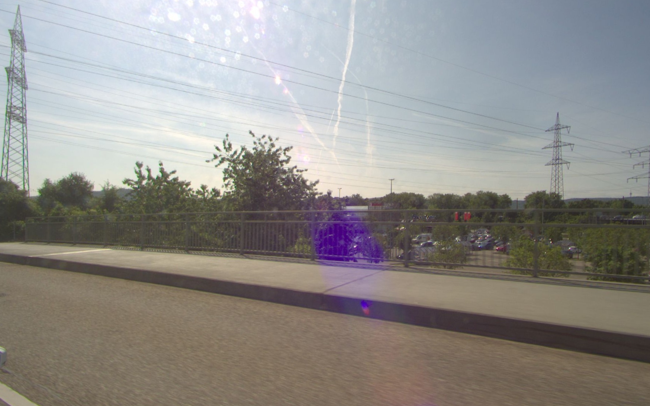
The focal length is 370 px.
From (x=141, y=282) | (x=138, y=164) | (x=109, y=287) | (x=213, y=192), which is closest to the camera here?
(x=109, y=287)

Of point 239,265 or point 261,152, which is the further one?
point 261,152

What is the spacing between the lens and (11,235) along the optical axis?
20.0 metres

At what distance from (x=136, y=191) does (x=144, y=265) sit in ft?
49.6

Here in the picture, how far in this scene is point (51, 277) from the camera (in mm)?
8738

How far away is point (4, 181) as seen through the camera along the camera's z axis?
47.3m

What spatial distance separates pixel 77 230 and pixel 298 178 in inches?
461

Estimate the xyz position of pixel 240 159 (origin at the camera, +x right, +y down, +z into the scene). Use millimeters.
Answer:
(-5176, -2533, 22241)

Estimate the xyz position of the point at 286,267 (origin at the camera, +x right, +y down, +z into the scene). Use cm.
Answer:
(-91, 142, 836)

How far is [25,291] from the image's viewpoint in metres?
7.20

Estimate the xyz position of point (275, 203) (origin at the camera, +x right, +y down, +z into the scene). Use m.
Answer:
(-2.49, 0.02, 18.30)

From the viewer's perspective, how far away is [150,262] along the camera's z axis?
9306 mm

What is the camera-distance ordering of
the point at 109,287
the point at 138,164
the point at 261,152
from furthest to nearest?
the point at 138,164 → the point at 261,152 → the point at 109,287

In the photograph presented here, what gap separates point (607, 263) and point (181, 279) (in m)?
29.4

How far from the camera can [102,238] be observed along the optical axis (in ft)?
48.8

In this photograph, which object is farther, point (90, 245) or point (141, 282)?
point (90, 245)

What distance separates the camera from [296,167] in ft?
77.6

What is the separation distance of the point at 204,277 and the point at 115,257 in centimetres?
492

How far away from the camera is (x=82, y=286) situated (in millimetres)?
7681

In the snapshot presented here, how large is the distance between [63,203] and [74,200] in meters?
0.54

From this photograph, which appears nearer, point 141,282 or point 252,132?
point 141,282

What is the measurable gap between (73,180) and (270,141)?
12.5m

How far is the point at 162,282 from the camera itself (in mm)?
7658
